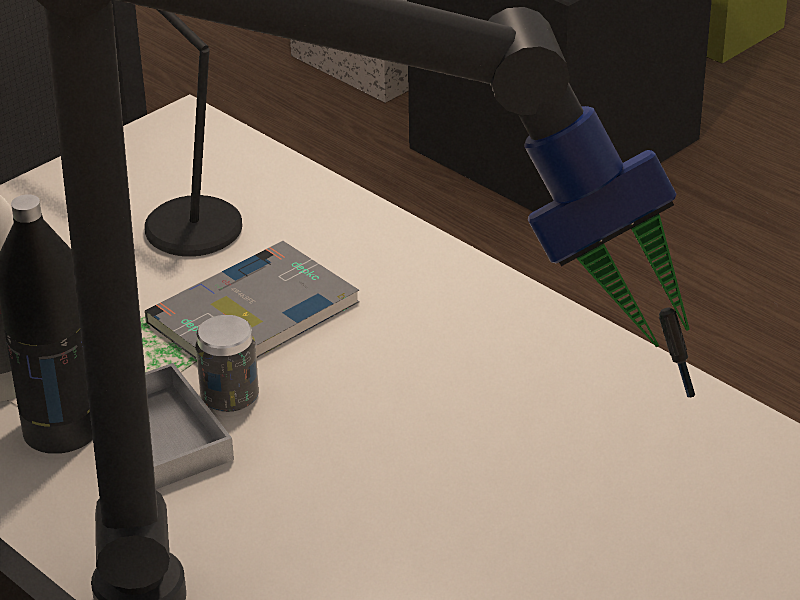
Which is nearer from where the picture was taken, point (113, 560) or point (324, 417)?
point (113, 560)

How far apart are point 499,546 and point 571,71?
5.083 ft

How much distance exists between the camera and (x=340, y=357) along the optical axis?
2.304 meters

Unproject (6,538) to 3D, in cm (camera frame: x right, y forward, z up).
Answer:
(-42.3, 206.0, -25.6)

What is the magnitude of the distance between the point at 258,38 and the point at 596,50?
40.30 inches

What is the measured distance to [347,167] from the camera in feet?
12.414

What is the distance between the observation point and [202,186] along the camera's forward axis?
8.579 feet

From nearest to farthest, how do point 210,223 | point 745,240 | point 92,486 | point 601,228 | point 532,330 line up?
point 601,228, point 92,486, point 532,330, point 210,223, point 745,240

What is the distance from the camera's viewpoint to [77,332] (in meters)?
2.096

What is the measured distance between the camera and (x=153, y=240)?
97.93 inches

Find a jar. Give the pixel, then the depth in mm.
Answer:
[227, 363], 2176 mm

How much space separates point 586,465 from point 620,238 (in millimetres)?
1475

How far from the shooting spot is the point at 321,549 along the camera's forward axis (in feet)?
6.685

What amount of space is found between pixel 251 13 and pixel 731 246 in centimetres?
206.5

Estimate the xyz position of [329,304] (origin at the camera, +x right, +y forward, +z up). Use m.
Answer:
(-0.087, 2.356, -0.006)

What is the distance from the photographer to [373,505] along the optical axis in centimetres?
209.2

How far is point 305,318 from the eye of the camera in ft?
7.656

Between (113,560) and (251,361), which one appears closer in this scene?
(113,560)

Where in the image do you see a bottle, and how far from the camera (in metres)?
[43,332], 2.066 metres
